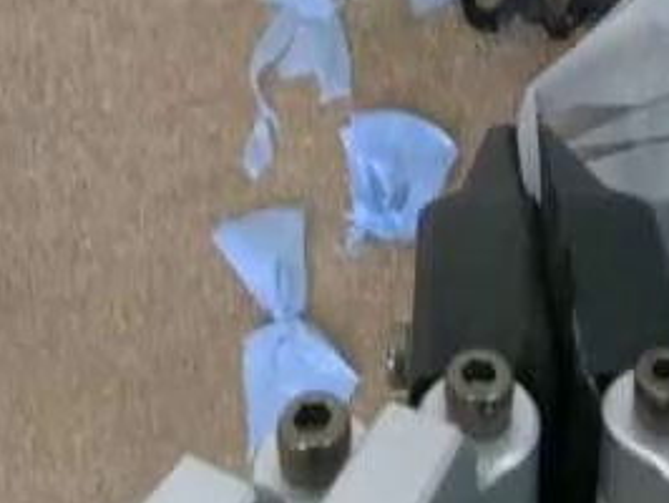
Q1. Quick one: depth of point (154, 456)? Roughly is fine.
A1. 432 millimetres

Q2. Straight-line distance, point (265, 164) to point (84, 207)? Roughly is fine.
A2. 95 millimetres

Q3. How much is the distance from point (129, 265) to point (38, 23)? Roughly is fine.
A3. 113 millimetres

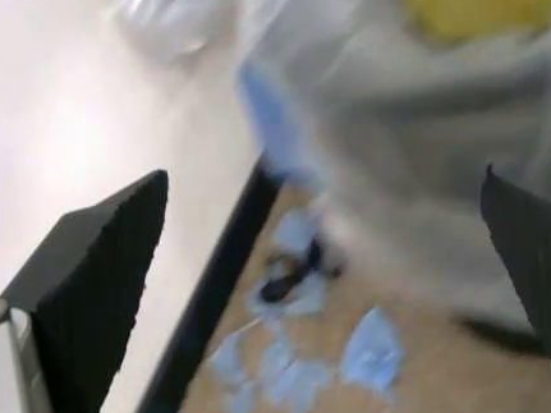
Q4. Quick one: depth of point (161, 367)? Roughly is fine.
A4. 465 millimetres

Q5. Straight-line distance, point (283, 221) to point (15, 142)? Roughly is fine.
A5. 296 millimetres

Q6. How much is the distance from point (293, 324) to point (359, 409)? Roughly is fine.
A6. 106 millimetres

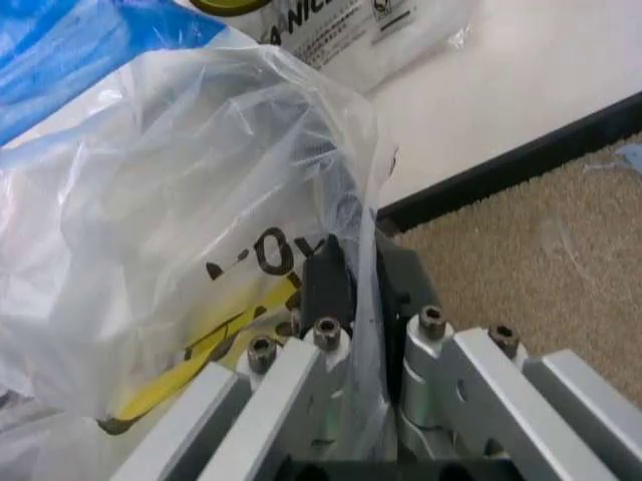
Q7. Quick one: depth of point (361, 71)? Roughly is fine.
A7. 352 millimetres

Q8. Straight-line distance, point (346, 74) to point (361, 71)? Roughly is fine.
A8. 17 millimetres

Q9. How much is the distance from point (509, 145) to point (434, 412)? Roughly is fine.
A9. 423 millimetres

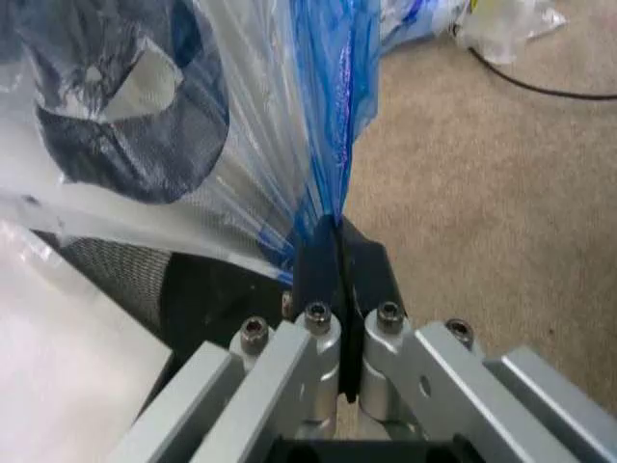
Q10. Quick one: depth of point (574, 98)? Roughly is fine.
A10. 521 millimetres

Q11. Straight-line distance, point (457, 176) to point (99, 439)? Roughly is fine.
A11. 615 millimetres

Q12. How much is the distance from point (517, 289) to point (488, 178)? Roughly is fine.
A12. 167 millimetres

